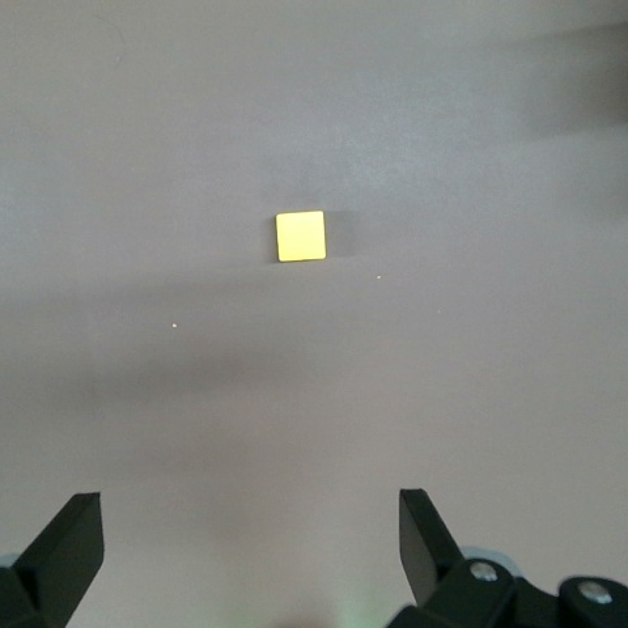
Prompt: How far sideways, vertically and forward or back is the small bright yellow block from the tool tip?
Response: right by 1.2 in, up by 4.2 in, forward by 15.0 in

